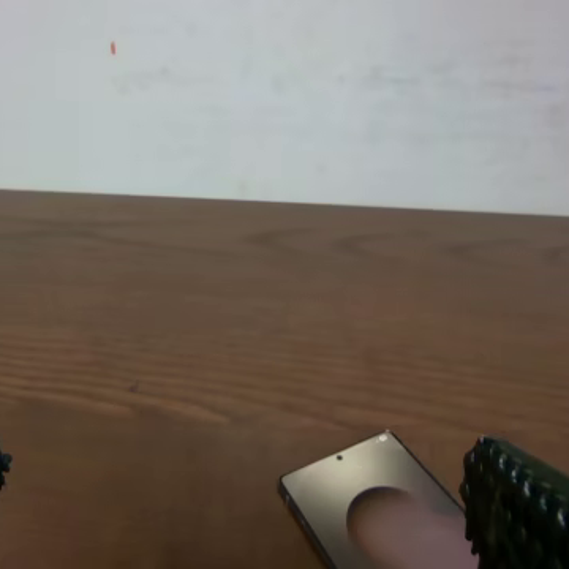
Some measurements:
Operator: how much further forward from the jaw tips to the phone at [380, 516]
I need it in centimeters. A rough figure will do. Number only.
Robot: 11
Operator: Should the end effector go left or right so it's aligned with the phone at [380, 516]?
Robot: right
